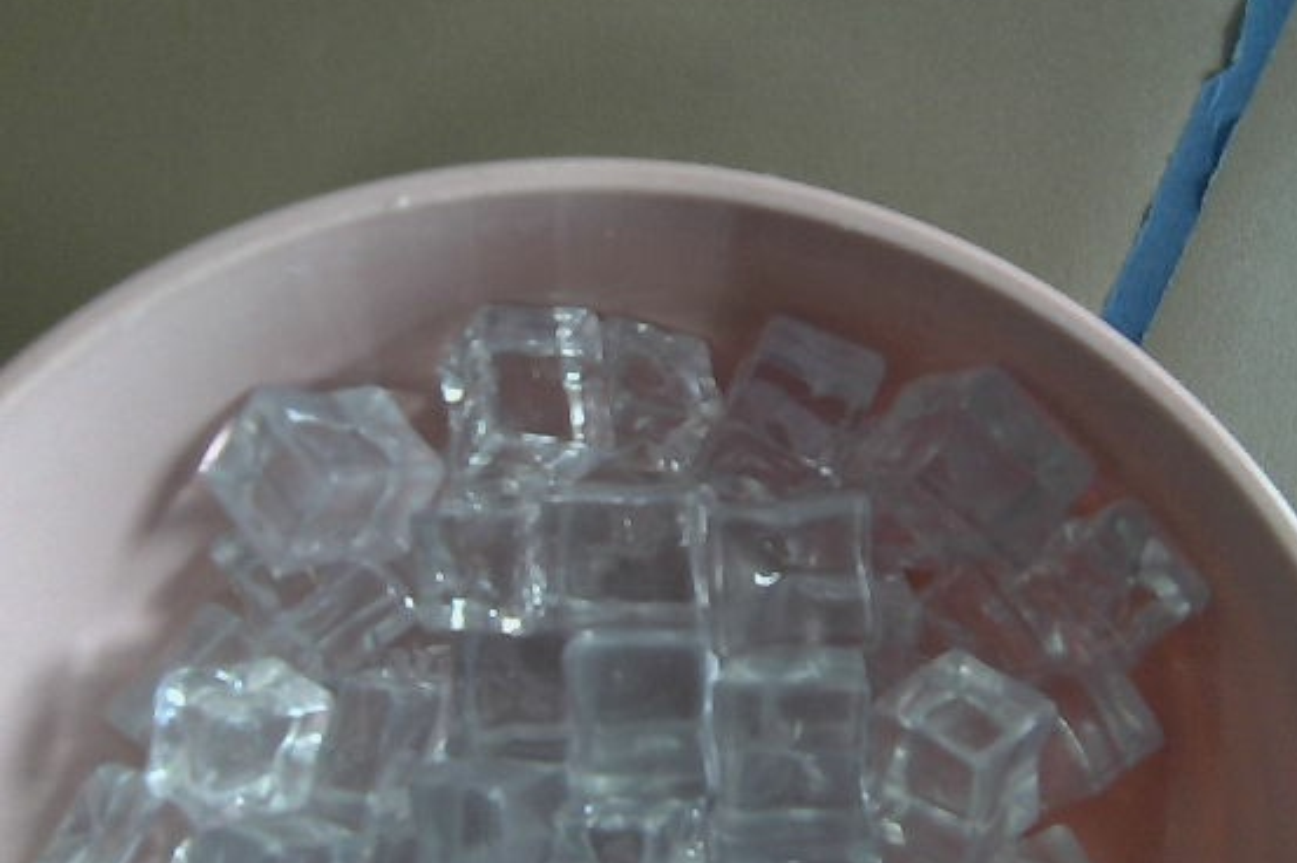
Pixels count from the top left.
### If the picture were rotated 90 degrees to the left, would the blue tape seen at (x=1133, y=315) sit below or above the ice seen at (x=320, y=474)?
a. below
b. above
b

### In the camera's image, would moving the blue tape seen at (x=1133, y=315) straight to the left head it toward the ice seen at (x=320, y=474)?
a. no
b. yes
b

